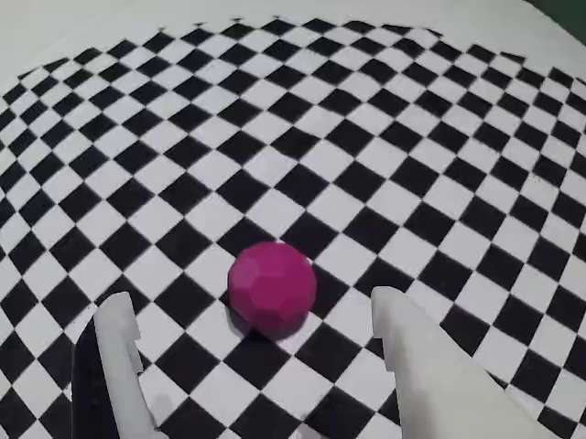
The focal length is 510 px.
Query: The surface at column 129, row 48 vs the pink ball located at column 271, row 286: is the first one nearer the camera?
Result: No.
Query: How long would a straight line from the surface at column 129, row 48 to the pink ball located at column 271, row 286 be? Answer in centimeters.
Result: Roughly 22.8 centimetres.
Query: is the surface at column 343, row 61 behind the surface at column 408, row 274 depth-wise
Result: Yes.
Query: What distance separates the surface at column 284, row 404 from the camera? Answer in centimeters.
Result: Roughly 17.7 centimetres.
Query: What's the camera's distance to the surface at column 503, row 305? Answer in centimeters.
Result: Roughly 20.8 centimetres.
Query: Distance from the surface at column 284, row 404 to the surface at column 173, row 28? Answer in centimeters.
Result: Roughly 26.8 centimetres.
